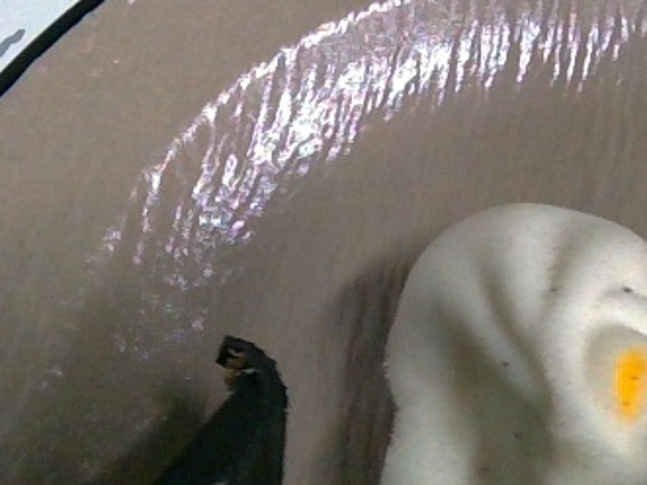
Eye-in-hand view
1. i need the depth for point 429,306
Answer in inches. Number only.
3.8
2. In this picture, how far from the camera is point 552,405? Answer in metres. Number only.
0.077
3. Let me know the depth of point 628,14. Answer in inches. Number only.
5.8
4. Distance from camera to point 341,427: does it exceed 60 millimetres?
yes
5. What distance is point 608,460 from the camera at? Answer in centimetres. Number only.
7.4
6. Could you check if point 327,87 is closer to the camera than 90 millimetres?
no
